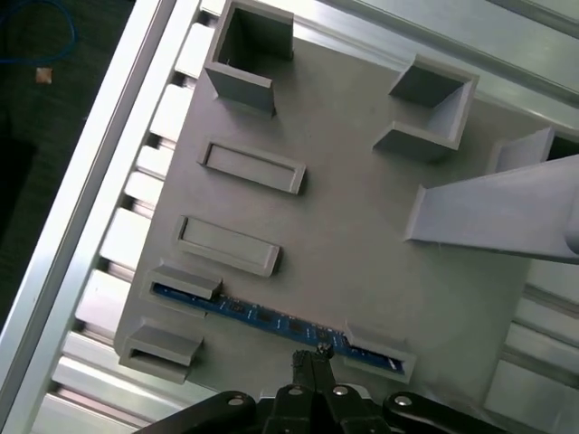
From where this photo was taken, how far away is the grey holder at (x=432, y=85)?
About 7.1 inches.
From where this photo was taken, how far away is the grey moulded block at (x=156, y=352)?
About 7.2 inches.
Edge to edge, how wide is the grey moulded block at (x=156, y=352)?
About 1.0 inches.
The length of the grey moulded block at (x=156, y=352) is what?
About 1.4 inches.
